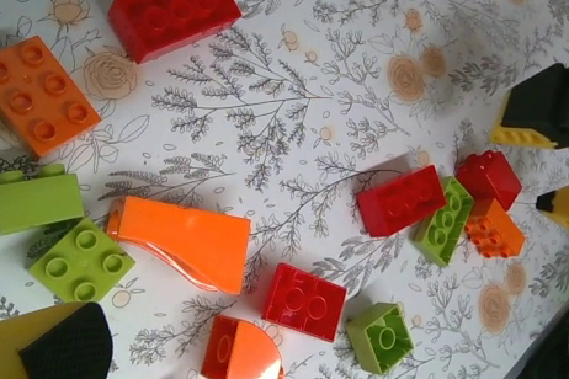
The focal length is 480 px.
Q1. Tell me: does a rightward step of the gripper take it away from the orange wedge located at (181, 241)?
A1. yes

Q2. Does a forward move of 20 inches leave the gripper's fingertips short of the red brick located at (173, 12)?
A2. no

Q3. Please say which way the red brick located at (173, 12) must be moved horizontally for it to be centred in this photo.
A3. right

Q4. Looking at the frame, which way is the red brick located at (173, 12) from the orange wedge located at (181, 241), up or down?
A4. up

